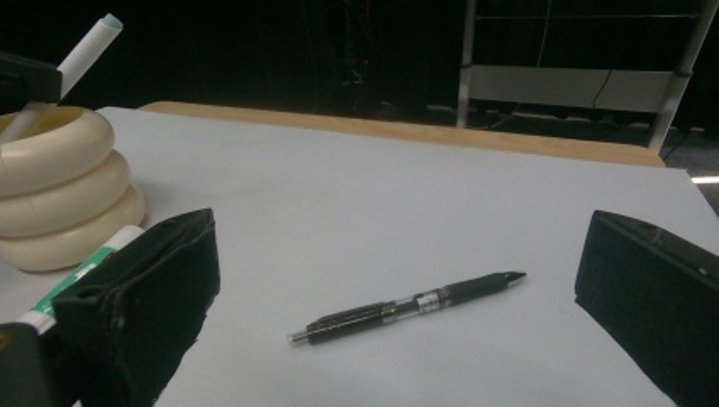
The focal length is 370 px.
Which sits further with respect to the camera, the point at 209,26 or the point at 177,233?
the point at 209,26

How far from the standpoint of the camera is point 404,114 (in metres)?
1.985

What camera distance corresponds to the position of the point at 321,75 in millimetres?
1580

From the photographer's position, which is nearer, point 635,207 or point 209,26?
point 635,207

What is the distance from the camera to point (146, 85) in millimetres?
1476

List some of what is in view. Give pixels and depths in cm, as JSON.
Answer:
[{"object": "holder", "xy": [60, 192], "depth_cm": 24.8}, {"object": "black pen", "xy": [407, 307], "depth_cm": 21.5}]

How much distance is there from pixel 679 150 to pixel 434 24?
121.4 cm

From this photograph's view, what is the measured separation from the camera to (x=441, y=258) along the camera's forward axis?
25.8 centimetres

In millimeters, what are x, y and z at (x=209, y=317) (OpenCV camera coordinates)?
(-93, 71, 228)

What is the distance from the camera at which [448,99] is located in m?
1.871

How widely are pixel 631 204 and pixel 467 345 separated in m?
0.200

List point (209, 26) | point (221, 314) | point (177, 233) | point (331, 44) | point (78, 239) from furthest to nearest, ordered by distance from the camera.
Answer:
1. point (331, 44)
2. point (209, 26)
3. point (78, 239)
4. point (221, 314)
5. point (177, 233)

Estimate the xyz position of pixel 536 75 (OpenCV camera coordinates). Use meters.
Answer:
(0.727, -0.524, 1.500)

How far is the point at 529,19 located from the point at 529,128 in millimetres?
509

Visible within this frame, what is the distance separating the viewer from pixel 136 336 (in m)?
0.060

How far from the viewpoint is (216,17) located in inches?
56.82

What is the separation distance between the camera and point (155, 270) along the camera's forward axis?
0.065m

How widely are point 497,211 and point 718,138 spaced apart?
2072 mm
